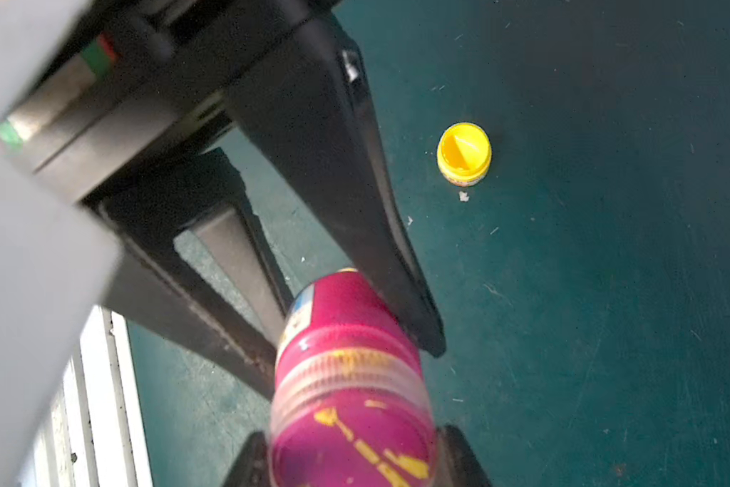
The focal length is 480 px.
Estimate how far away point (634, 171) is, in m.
0.301
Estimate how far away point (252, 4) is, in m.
0.086
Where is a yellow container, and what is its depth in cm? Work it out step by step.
Pixel: (463, 147)
Opposite edges: (437, 147), (491, 160)
Apparent size = √((491 − 437)² + (160 − 147)²) = 56 px
Physical size ≈ 3.3 cm
Distance = focal length × physical size / apparent size = 480 × 3.3 / 56 = 28.3 cm
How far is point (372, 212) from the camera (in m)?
0.102
